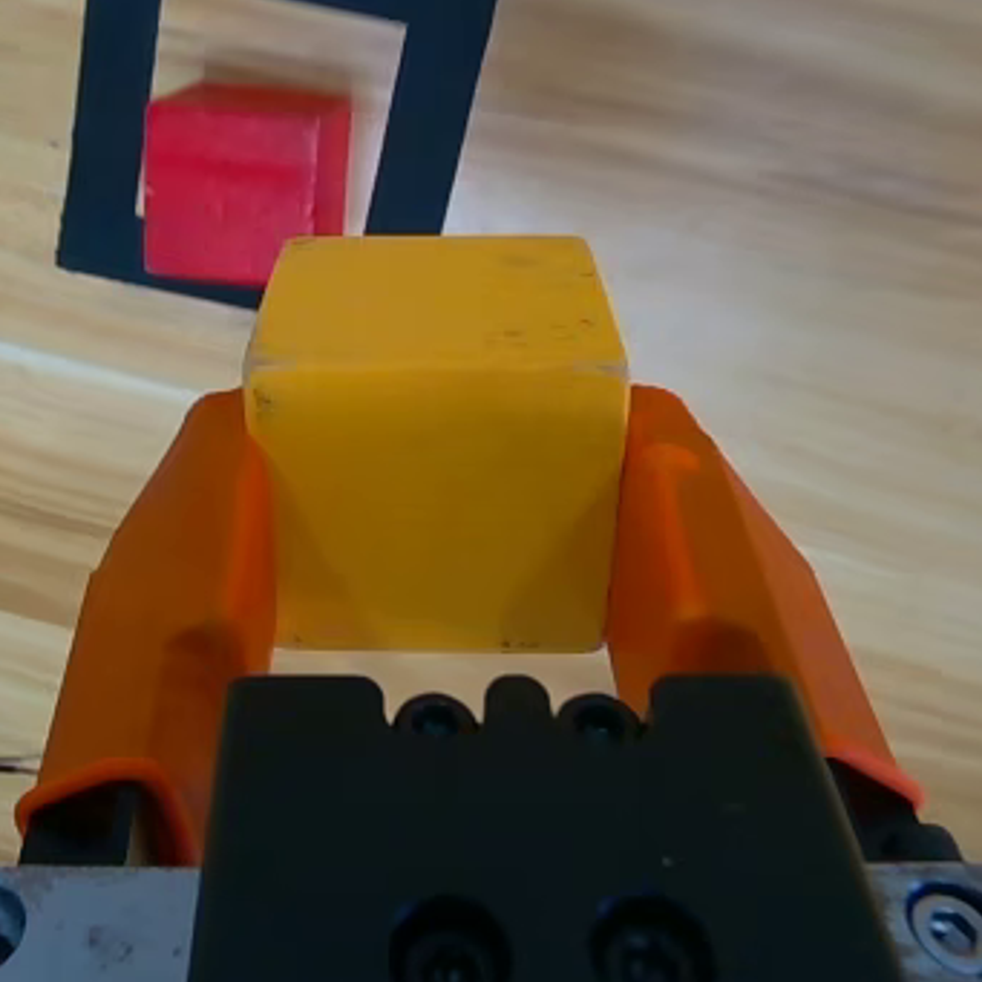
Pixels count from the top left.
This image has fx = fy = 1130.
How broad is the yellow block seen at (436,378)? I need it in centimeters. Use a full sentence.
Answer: The physical width of the yellow block seen at (436,378) comes out to 4.1 cm.
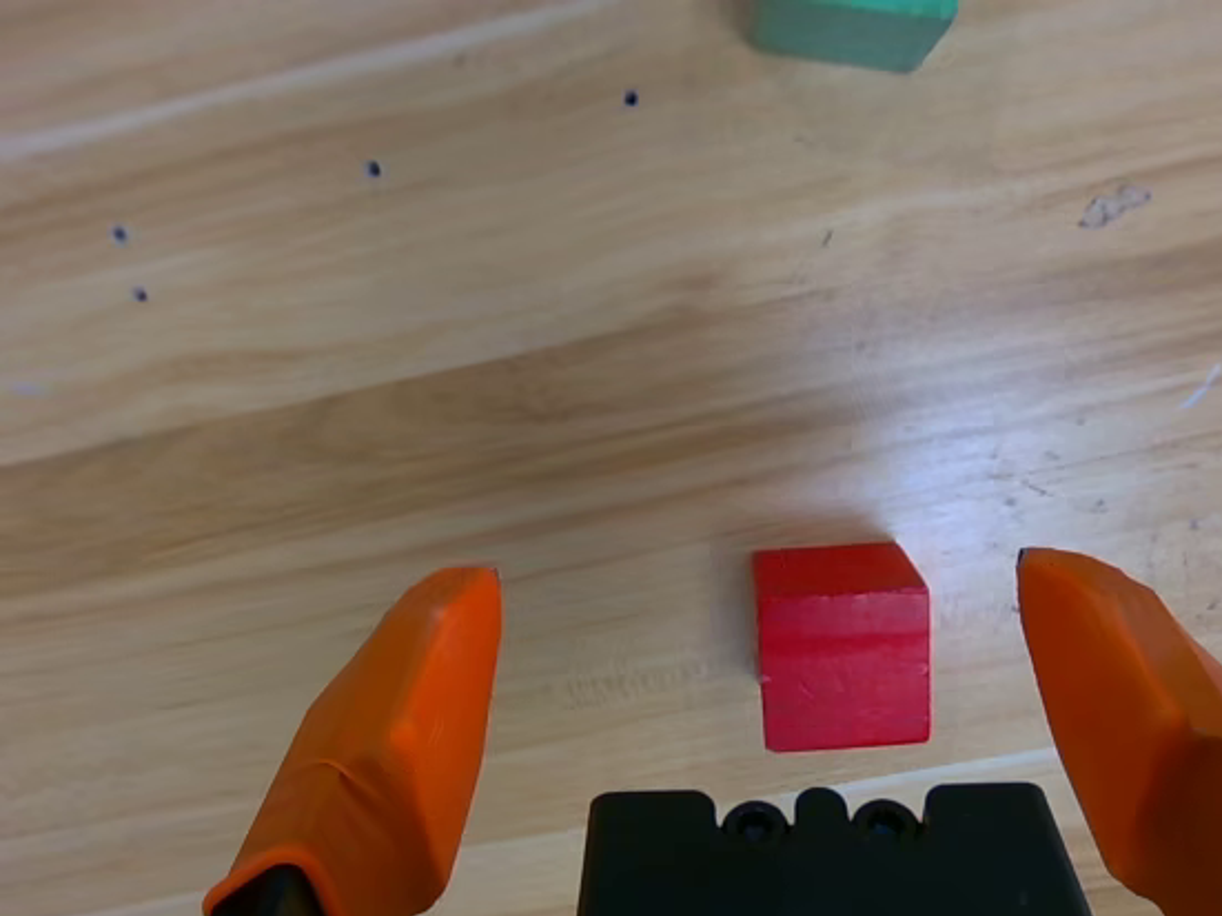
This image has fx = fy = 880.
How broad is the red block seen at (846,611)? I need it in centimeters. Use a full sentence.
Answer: The physical width of the red block seen at (846,611) comes out to 3.9 cm.
